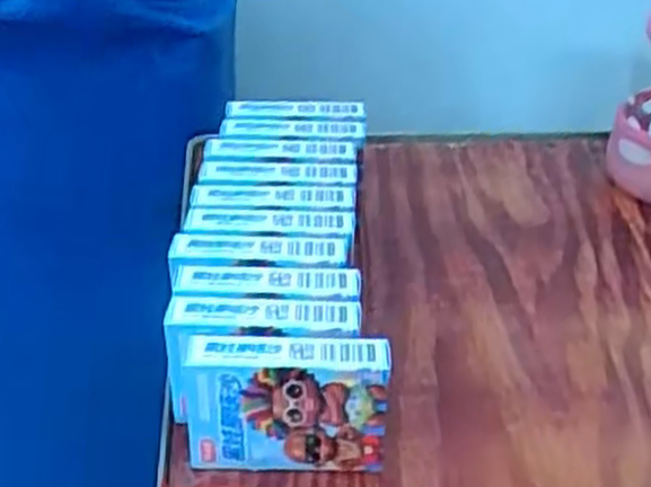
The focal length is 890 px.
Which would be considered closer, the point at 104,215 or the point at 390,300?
the point at 390,300

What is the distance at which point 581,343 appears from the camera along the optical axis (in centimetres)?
51.4

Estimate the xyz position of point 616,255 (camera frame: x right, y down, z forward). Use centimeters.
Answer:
(18.4, 0.7, 57.3)

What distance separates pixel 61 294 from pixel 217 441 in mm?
566

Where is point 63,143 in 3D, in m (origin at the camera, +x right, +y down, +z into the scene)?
(-0.232, -0.088, 0.776)

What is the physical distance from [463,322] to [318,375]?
14.7 centimetres

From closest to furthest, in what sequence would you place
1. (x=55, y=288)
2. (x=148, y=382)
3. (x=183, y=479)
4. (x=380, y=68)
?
(x=183, y=479) → (x=55, y=288) → (x=148, y=382) → (x=380, y=68)

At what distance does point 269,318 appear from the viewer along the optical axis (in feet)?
1.389

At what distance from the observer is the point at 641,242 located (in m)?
0.581

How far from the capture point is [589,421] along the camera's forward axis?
1.528 feet

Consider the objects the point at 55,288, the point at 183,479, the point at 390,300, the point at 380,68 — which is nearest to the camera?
the point at 183,479

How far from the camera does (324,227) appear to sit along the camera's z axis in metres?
0.482

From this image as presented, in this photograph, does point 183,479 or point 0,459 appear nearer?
point 183,479

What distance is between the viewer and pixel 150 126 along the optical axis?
77.6 centimetres

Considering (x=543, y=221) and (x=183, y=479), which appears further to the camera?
(x=543, y=221)

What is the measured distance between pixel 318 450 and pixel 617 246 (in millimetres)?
264

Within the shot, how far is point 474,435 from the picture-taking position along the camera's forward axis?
17.87 inches

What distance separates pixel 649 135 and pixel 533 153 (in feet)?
0.351

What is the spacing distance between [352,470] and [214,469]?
0.217 feet

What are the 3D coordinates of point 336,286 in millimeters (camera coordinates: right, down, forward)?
(5, 21, 443)

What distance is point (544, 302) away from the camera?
534 mm

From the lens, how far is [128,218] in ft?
2.864

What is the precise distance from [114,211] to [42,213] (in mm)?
68
